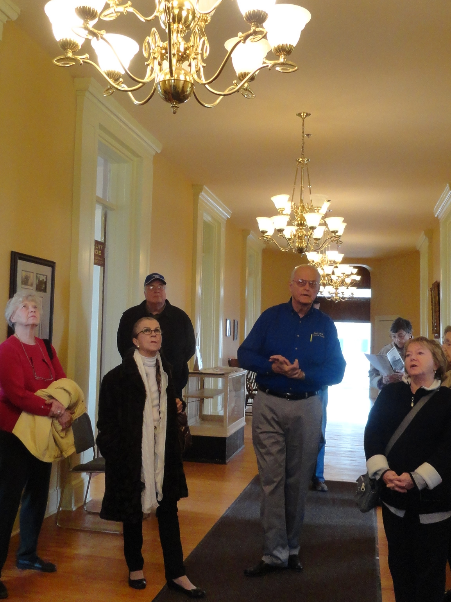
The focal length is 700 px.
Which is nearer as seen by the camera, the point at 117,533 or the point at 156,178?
the point at 117,533

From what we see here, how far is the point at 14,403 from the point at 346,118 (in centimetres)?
423

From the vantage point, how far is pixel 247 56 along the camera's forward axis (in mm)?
3093

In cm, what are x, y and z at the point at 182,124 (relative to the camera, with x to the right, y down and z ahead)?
(-42, -173, 686)

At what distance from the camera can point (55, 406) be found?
4.01m

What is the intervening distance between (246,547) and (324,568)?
58 centimetres

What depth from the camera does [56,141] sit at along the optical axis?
17.2 feet

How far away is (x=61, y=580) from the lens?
3.95 metres

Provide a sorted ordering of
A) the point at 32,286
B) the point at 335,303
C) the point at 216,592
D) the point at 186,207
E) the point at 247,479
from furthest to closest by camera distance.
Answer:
1. the point at 335,303
2. the point at 186,207
3. the point at 247,479
4. the point at 32,286
5. the point at 216,592

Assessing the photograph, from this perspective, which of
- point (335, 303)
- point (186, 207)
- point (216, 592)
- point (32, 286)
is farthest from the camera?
point (335, 303)

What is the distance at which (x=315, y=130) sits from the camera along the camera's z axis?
702cm

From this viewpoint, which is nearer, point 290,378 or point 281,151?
point 290,378

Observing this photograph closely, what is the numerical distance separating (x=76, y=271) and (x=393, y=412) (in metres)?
3.11

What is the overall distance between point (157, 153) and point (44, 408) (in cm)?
450

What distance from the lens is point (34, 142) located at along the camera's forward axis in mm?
4912

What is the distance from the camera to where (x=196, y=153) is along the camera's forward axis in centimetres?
796

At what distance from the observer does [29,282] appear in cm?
485

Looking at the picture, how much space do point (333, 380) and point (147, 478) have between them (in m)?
1.27

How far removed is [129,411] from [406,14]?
299 centimetres

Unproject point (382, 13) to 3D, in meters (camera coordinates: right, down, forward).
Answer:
(0.99, -1.81, 4.43)

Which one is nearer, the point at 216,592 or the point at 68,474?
the point at 216,592

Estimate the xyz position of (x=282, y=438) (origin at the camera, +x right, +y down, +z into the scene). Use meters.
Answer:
(0.33, 0.80, 4.12)

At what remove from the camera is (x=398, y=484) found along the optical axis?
10.0ft
